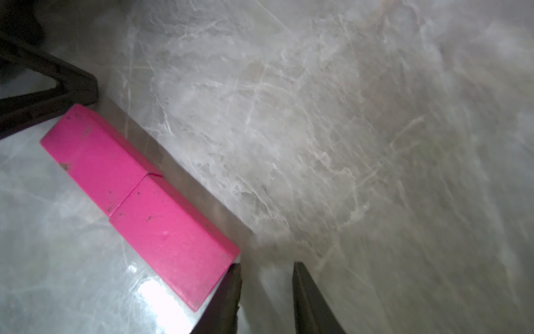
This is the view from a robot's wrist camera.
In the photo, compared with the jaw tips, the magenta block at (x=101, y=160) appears higher.
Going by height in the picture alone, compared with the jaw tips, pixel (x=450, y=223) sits higher.
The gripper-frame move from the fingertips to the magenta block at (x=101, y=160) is 8.6 cm left, 4.7 cm up and 2.5 cm forward.
